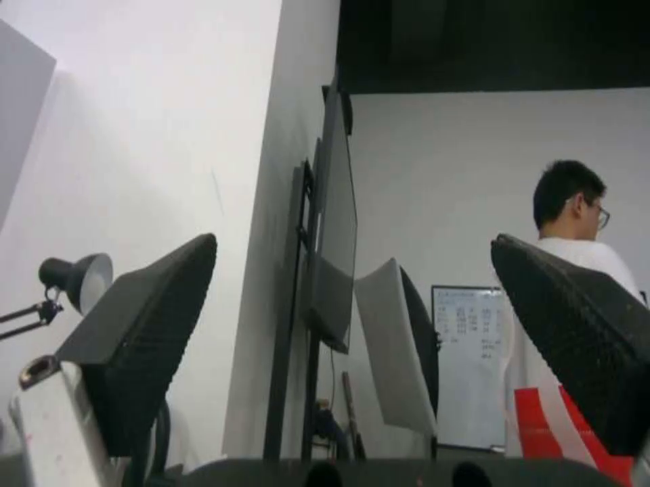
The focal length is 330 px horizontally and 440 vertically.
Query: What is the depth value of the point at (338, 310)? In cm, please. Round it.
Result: Close to 120 cm.
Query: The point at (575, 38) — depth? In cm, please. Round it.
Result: I'd estimate 323 cm.
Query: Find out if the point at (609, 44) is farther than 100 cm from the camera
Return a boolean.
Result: true
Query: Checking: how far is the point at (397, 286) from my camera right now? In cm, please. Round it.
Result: Roughly 166 cm.
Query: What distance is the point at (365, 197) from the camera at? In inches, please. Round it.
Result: Its depth is about 134 in.
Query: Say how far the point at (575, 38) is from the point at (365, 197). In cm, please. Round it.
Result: Somewhere around 240 cm.
